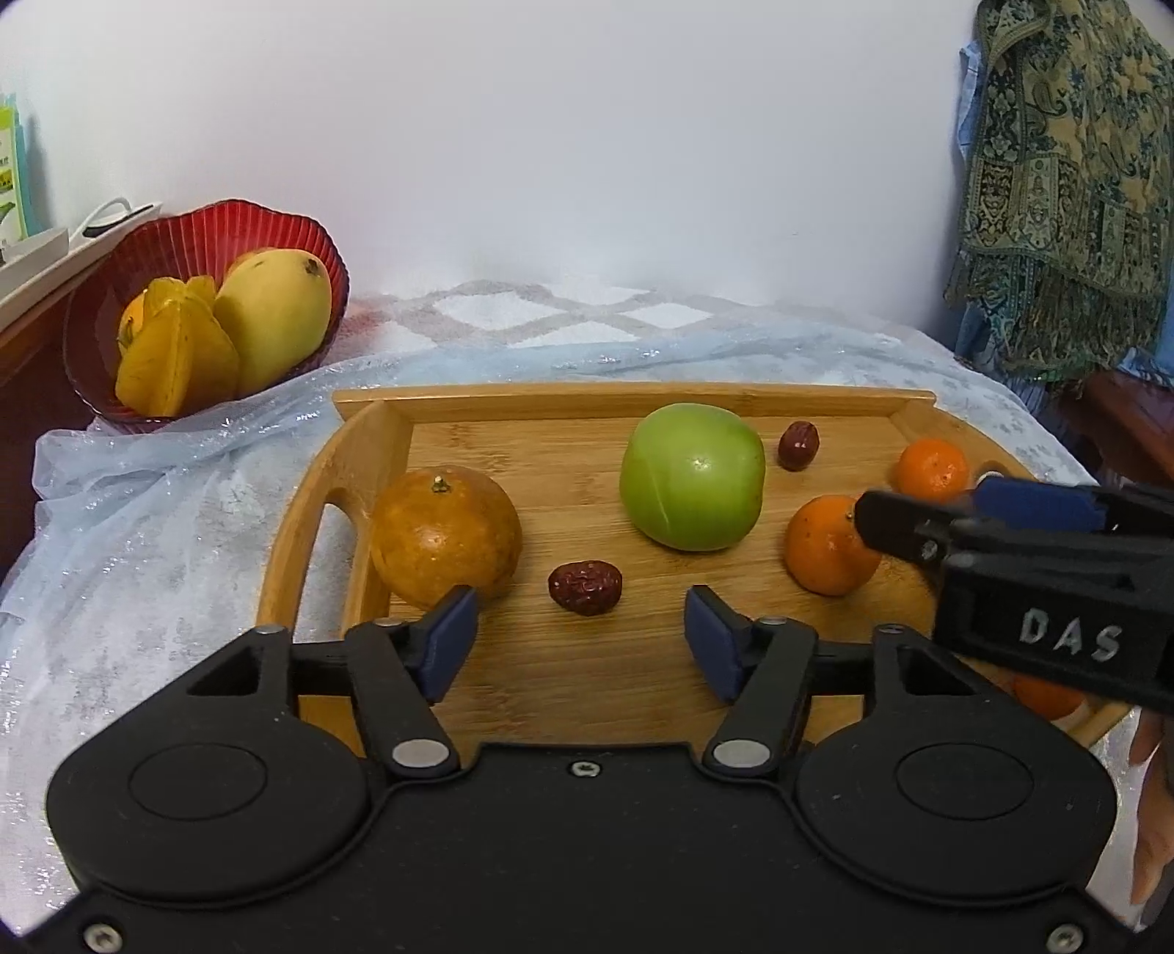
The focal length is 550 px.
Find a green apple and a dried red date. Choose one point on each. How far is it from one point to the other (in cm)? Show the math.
Green apple: pixel (695, 461), depth: about 19.5 cm
Dried red date: pixel (588, 588), depth: about 18.9 cm
Difference in the image plane: about 5.8 cm
Depth difference = 19.5 - 18.9 = 0.6 cm
Distance = sqrt(difference in the image plane^2 + depth difference^2) = sqrt(5.8^2 + 0.6^2) = 5.8 cm
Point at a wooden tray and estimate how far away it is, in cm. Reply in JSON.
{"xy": [544, 674], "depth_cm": 17.8}
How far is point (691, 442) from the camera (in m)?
0.197
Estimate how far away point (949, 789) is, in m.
0.045
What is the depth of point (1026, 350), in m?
0.494
